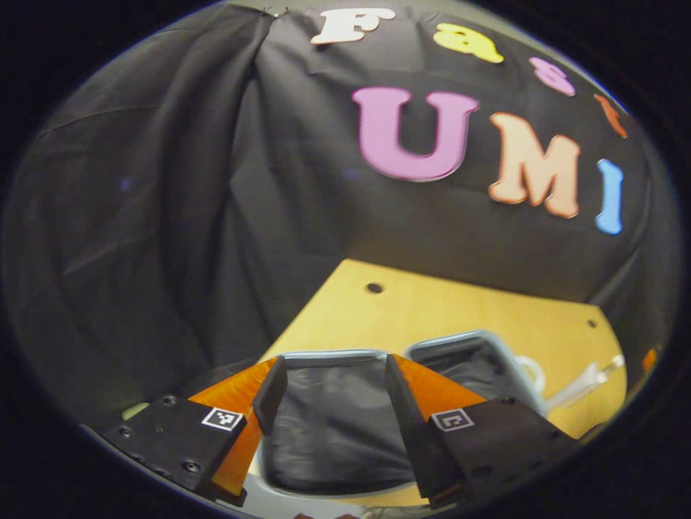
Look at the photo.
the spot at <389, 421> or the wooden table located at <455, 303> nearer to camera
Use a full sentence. Weighing the spot at <389, 421> against the wooden table located at <455, 303> for camera distance, the nearer is the spot at <389, 421>.
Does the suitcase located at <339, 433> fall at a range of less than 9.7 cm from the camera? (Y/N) N
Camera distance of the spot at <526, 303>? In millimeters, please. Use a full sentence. The spot at <526, 303> is at a depth of 570 mm.
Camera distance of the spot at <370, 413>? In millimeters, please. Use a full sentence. The spot at <370, 413> has a depth from the camera of 267 mm.
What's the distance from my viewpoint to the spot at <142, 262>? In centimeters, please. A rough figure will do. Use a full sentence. The z-distance from the camera to the spot at <142, 262> is 41 cm.
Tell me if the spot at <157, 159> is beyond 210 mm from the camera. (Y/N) Y
